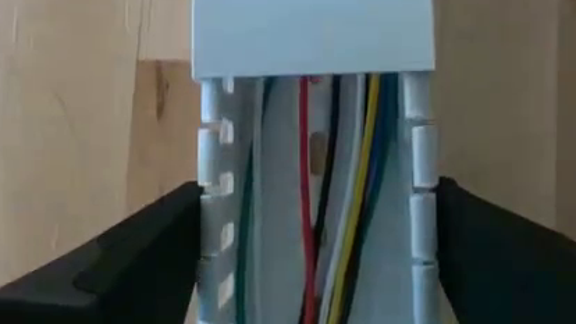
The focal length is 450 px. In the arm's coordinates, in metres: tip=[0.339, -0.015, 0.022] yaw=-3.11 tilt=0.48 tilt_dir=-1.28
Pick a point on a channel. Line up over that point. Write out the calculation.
Channel: pixel (312, 217)
Where the gripper would land: (314, 201)
Gap right in the picture ≈ -0.001 m
Gap up in the picture ≈ -0.004 m
Picture right, in the arm's axes = (cos(yaw), sin(yaw)) = (cos(-3.11), sin(-3.11)) = (-1.000, -0.032)
Picture up, in the arm's axes = (-sin(yaw), cos(yaw)) = (0.032, -1.000)
Move = gap right * picture right + gap up * picture up = -0.001 * (-1.000, -0.032) + (-0.004) * (0.032, -1.000) = (0.001, 0.004) m
Target = tip + move = (0.339, -0.015) + (0.001, 0.004) = (0.340, -0.011) m
Length of the move = sqrt(0.001^2 + 0.004^2) = 0.004 m
Lined up before the move (within 0.02 m)? 0.004 < 0.02, so yes
